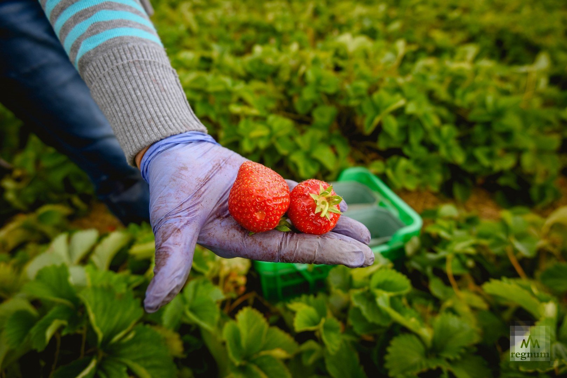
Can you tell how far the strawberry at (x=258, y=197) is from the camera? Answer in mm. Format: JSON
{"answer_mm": 235}
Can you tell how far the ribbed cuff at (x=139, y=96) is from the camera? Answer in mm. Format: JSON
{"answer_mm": 291}
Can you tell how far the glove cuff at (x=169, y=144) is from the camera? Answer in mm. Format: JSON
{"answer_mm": 288}
